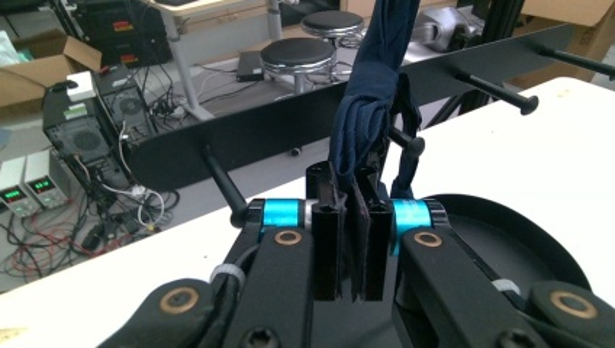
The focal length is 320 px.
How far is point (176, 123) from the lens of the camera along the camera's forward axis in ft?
5.569

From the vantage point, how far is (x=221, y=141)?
122 mm

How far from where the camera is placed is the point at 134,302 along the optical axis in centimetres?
27.2

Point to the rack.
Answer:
[327,121]

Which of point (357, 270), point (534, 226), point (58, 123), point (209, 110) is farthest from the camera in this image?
point (209, 110)

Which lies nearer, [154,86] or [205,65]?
[154,86]

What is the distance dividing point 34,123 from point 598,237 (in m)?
2.403

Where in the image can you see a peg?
[405, 142]

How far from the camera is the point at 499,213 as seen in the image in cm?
29.5

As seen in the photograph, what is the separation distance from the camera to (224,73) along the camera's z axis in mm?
2243

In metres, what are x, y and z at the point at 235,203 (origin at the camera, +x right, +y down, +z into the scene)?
(-0.020, 0.008, 0.087)

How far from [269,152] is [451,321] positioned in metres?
0.100

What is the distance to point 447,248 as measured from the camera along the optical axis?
2.64 inches

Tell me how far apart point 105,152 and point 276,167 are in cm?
69.1

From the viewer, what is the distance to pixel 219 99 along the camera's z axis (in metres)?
1.950

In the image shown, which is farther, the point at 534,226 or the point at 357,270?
the point at 534,226

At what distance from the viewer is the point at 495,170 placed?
0.374 meters

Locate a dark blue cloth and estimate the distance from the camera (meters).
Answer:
[377,93], 0.106 meters

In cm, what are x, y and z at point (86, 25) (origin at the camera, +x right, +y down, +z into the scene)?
(-145.1, -97.6, 204.6)

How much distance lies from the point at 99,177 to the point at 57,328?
3.693ft
